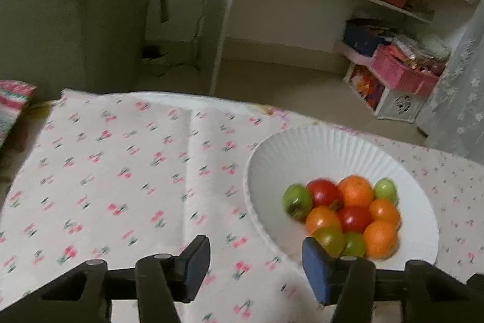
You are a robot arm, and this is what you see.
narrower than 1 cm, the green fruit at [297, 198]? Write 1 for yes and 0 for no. 0
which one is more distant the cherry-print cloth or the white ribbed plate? The white ribbed plate, by depth.
